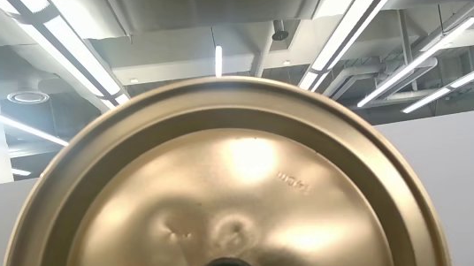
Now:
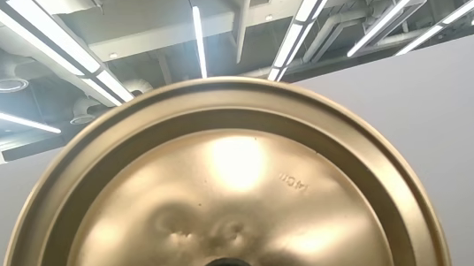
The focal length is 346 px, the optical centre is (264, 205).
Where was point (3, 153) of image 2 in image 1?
[12, 160]
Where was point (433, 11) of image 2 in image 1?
[442, 75]
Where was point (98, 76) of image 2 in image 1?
[117, 98]
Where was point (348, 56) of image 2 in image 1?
[359, 106]
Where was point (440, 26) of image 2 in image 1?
[448, 89]
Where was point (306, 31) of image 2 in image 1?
[320, 79]
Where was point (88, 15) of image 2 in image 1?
[117, 43]
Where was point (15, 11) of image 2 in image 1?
[49, 31]
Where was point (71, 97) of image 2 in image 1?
[87, 114]
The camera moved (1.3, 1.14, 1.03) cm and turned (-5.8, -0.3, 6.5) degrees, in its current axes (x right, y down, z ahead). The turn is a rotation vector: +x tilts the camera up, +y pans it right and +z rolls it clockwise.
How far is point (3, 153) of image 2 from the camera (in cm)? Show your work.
Same point in image 1: (12, 160)
Lens distortion: small
Without the rotation = (12, 160) rotated by (5.8, 0.3, -6.5) degrees = (6, 153)
Shift in x = 6 - 3 = 3 px, too small to triangulate
Depth ≈ 348.6 cm
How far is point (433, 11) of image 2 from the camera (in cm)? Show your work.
Same point in image 1: (442, 75)
Lens distortion: small
Without the rotation = (442, 75) rotated by (5.8, 0.3, -6.5) degrees = (434, 12)
Shift in x = 434 - 433 = 1 px, too small to triangulate
Depth ≈ 424.4 cm
